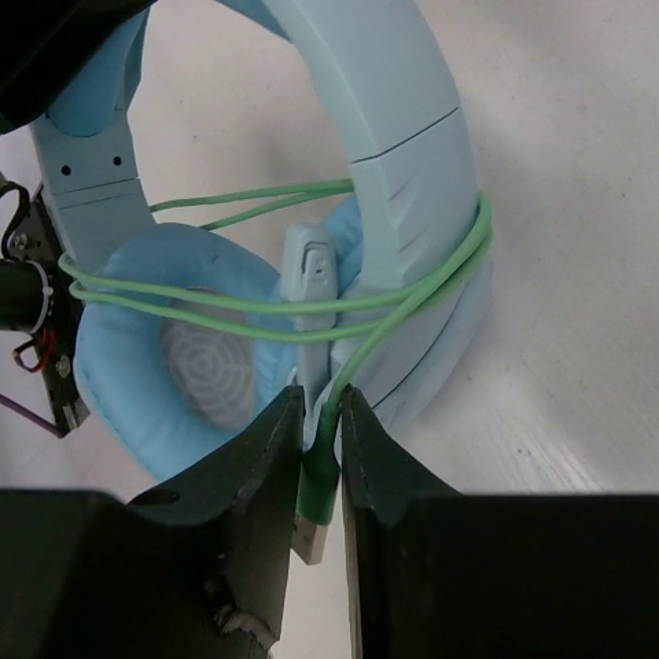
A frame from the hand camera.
- How far forward must the end effector still travel before its fingertips draw even with the ear cushion at [126, 385]? Write numbers in words.
- Three centimetres
- Quick one: depth of the headphones? Write numbers in words.
- Twenty centimetres
- Looking at the gripper, is the headphones off to its left or its right?
- Left
- Say whether the arm needs to shift left or right to align with the ear cushion at [126, 385].
- Left
